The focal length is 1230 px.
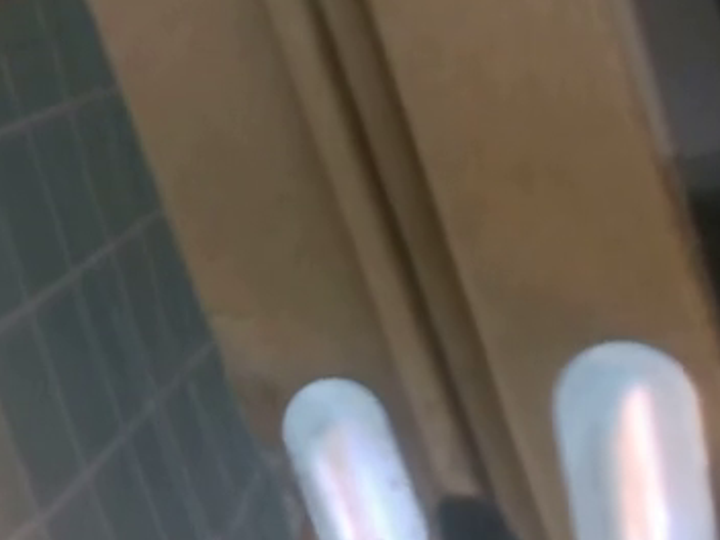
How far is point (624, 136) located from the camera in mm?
146

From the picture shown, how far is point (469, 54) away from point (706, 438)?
0.052 m

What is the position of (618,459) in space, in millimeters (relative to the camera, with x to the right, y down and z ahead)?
(29, 22, 144)

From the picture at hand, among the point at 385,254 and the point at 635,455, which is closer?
the point at 635,455

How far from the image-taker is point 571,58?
0.480 feet

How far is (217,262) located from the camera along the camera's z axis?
17.7cm

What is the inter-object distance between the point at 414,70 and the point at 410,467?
0.055 metres

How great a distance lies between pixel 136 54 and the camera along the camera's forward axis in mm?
175

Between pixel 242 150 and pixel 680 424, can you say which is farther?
pixel 242 150

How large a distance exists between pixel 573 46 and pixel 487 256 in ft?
0.087

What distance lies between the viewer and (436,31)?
15.1 centimetres

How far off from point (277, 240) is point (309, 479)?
0.113ft

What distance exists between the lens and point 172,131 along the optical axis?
175 mm

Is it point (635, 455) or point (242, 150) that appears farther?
point (242, 150)

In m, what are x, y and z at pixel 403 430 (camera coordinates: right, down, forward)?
(0.006, 0.022, 0.171)

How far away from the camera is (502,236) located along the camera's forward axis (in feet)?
0.500

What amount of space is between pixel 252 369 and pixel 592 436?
0.053 metres

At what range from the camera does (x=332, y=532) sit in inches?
6.83

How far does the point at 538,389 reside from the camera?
0.502 ft

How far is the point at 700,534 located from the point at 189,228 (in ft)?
0.263

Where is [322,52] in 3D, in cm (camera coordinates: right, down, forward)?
(-0.5, -2.8, 16.4)
